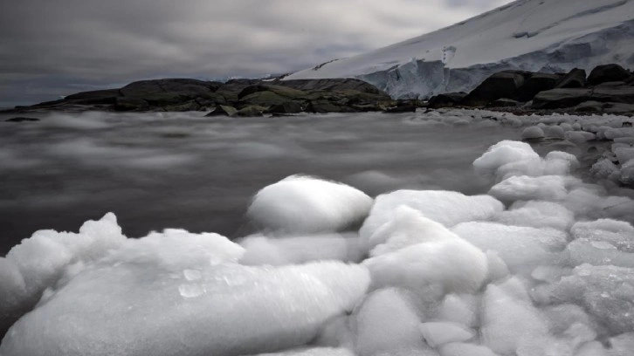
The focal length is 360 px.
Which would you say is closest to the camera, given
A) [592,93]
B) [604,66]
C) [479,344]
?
[479,344]

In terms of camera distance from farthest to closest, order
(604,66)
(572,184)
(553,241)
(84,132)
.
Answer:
(604,66) → (84,132) → (572,184) → (553,241)

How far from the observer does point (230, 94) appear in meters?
30.4

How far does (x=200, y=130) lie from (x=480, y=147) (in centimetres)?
564

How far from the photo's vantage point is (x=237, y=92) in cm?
3666

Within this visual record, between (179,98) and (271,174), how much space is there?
23.2 meters

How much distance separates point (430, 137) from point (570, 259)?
4.36m

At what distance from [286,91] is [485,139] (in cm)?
2073

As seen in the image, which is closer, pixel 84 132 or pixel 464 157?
pixel 464 157

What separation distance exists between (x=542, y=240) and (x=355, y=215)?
746 millimetres

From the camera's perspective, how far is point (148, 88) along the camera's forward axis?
37.9 m

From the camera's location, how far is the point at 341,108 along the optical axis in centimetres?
1533

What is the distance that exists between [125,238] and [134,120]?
1135cm

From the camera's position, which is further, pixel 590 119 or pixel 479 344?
pixel 590 119

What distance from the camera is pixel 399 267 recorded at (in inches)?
43.5

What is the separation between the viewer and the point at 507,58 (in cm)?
2261

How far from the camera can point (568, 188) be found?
6.72ft

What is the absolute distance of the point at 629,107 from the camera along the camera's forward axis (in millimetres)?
7762

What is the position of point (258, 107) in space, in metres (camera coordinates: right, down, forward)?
(-2.36, -2.85, 14.44)

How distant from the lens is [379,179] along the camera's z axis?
8.81ft

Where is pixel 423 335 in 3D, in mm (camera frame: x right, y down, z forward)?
(260, 384, 865)

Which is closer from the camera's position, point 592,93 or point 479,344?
point 479,344

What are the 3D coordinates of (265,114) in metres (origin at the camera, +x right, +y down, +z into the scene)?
(-1.97, -2.40, 13.50)
